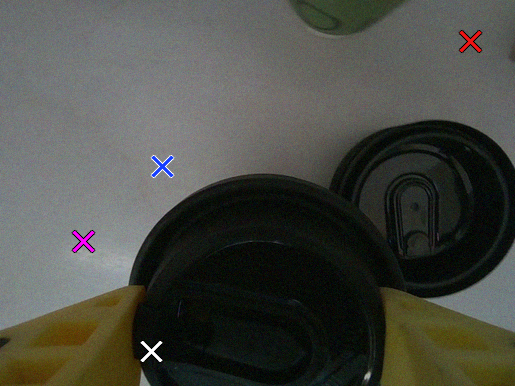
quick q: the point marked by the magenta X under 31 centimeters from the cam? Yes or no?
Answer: Yes.
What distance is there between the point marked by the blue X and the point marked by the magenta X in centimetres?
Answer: Roughly 7.7 centimeters.
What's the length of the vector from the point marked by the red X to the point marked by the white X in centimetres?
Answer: Roughly 23.0 centimeters.
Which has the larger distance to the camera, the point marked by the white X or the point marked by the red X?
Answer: The point marked by the red X.
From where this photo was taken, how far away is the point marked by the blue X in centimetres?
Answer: Roughly 20.5 centimeters.
